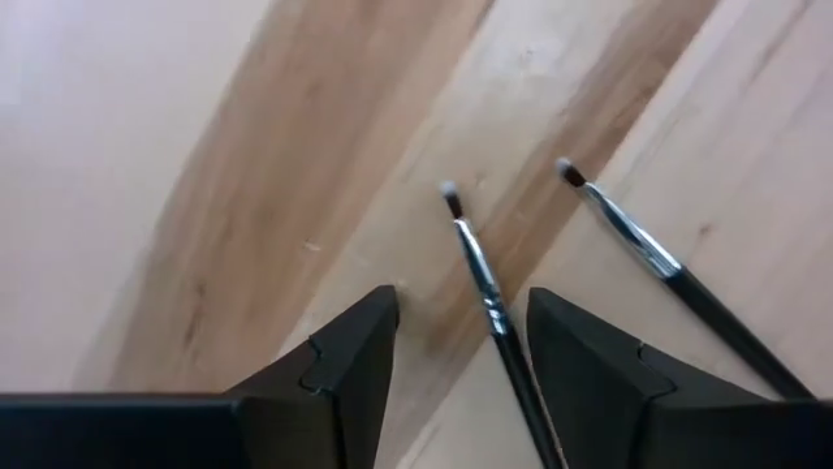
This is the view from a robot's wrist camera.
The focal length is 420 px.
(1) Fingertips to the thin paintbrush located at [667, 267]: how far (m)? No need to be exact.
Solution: Distance is 0.05 m.
